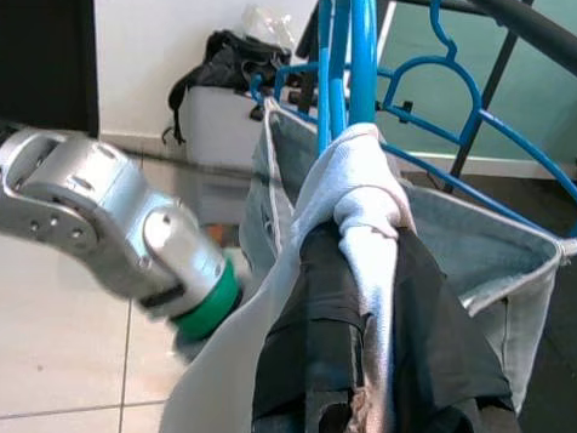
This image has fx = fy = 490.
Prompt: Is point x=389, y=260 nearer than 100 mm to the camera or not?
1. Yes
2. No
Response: 1.

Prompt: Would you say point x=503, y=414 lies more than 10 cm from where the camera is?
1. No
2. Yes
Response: 1.

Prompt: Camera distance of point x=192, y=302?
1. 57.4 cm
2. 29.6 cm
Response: 2.

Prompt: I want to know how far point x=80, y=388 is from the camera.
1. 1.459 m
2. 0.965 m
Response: 2.

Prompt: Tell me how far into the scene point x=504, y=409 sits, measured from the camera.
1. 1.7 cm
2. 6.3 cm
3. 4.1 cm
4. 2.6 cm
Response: 2.

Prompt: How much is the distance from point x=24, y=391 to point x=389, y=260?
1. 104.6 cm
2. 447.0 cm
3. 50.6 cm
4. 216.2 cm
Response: 1.

